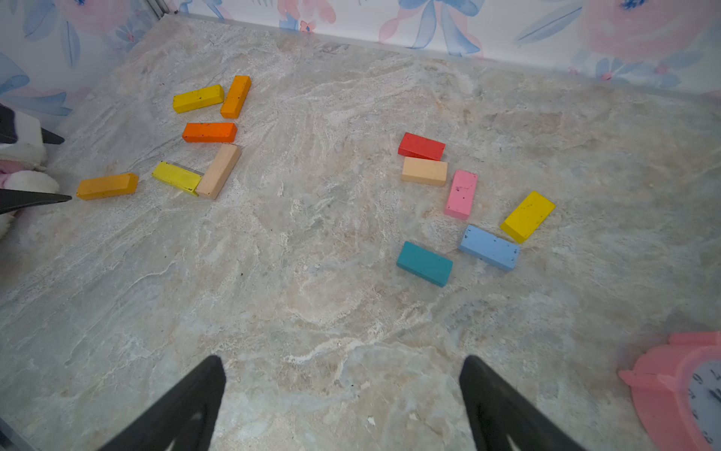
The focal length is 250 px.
Tell me if the blue block at pixel (424, 264) is wider than 52 millimetres. True or false? false
How long is the short yellow block at pixel (537, 207)? Somewhere around 65 millimetres.
